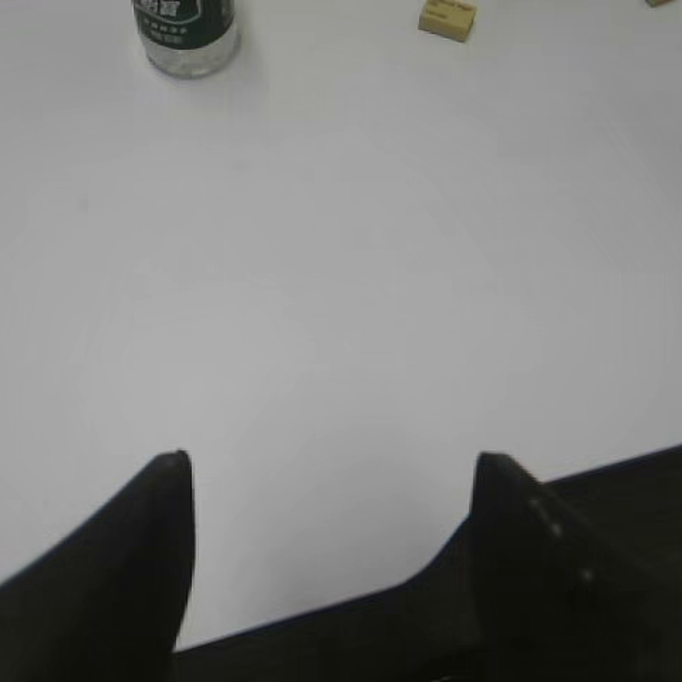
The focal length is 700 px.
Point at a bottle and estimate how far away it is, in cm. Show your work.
Position in the image: (191, 36)
Edges: (141, 39), (237, 39)
Apparent span = 237 - 141 = 96 px
Physical span ≈ 5.6 cm
Distance from the camera = focal length * physical span / apparent span = 700 * 5.6 / 96 = 40.8 cm
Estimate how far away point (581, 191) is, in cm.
39.6
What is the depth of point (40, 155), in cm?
39.8
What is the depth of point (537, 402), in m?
0.341
